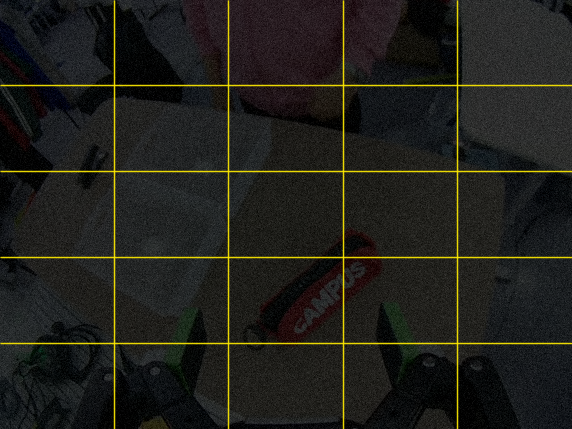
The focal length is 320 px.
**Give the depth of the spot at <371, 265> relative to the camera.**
About 19.8 inches

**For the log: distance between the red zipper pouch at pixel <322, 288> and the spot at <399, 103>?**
About 69.2 inches

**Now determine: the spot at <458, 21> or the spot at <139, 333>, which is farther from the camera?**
The spot at <458, 21>

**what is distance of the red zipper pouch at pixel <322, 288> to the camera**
About 19.2 inches

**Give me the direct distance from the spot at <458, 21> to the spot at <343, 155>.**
About 69.3 inches

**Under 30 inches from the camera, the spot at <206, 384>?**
Yes

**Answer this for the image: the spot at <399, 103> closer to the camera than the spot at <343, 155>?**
No

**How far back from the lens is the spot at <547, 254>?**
About 51.2 inches

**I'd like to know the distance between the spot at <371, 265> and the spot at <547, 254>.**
About 57.8 inches

